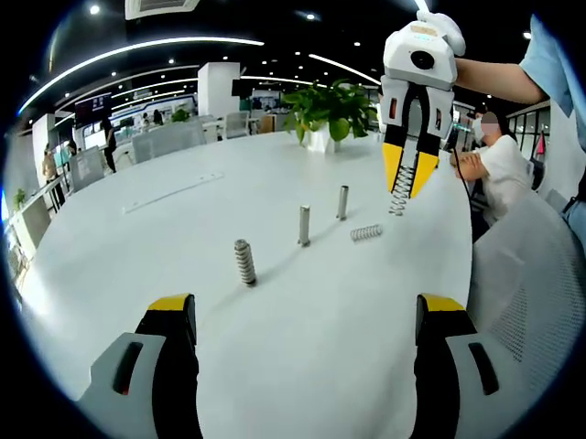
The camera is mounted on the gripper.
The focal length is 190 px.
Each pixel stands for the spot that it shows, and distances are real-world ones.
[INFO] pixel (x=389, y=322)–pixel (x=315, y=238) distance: 15.6 centimetres.
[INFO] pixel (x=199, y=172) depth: 53.3 centimetres.
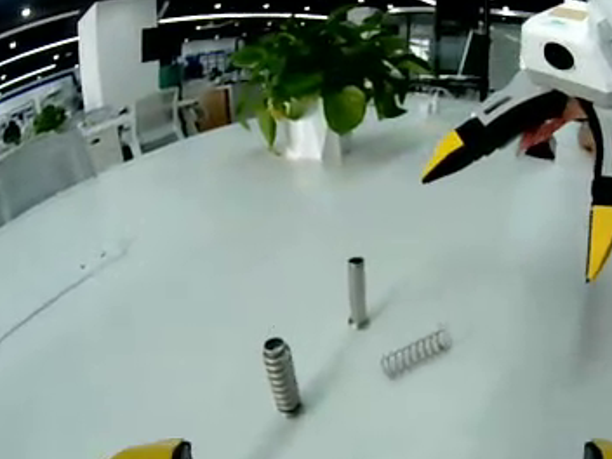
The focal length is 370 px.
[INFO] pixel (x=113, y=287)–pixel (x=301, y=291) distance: 22.8 centimetres.
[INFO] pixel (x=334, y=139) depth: 69.7 centimetres.
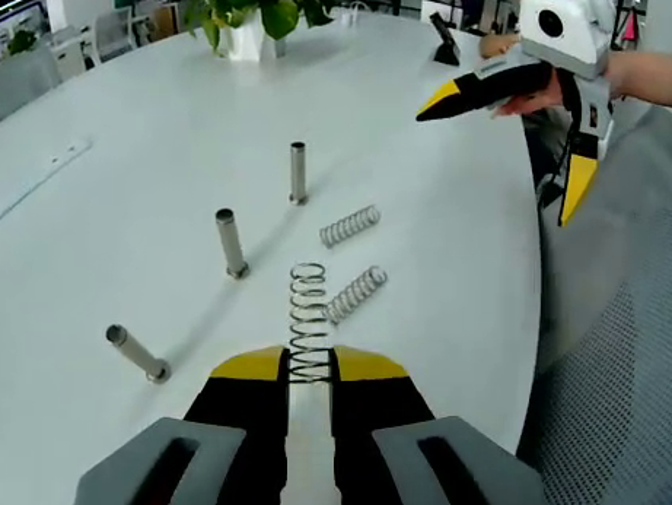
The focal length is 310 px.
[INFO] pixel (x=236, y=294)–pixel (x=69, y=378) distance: 15.0 centimetres.
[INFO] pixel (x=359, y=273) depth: 23.4 centimetres.
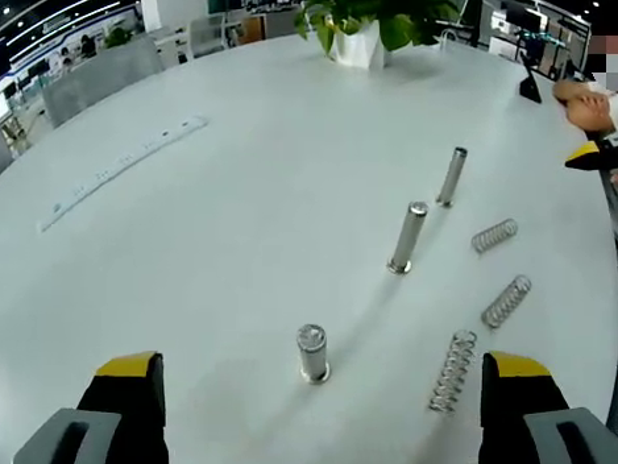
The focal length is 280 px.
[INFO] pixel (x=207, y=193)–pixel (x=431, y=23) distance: 62.8 centimetres.
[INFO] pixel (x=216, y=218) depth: 24.0 centimetres.
